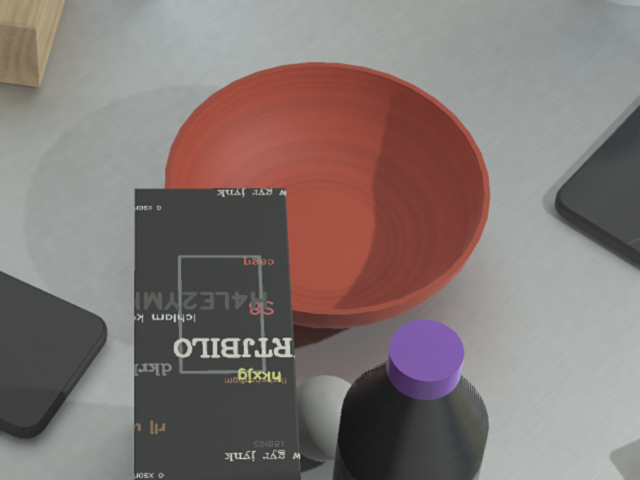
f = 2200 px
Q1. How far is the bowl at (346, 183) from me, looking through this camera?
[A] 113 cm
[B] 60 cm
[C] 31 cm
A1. A

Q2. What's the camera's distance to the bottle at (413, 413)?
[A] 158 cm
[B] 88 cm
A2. B

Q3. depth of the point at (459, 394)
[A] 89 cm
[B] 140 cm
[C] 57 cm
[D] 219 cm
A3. A

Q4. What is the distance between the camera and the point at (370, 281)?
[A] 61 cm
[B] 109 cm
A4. B

